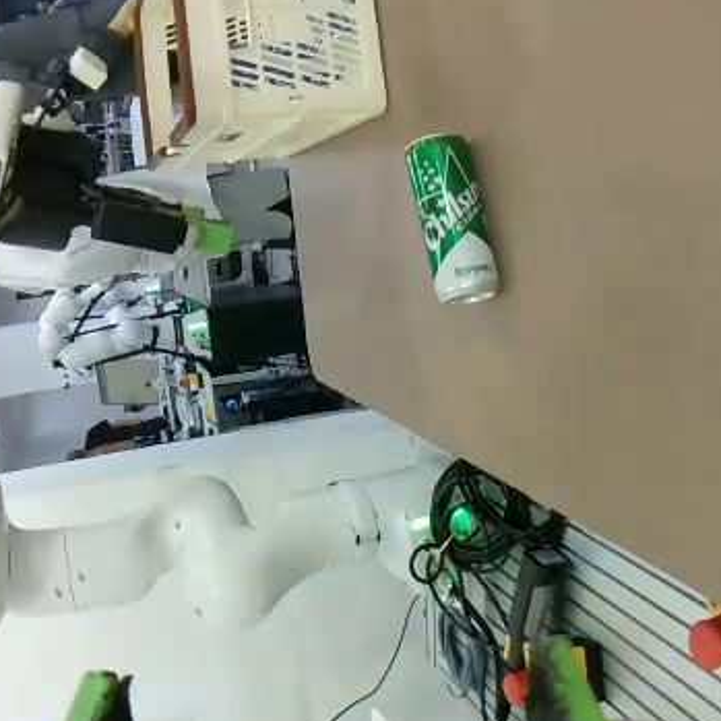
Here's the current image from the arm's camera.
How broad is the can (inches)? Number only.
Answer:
2.0
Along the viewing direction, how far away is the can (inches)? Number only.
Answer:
21.5
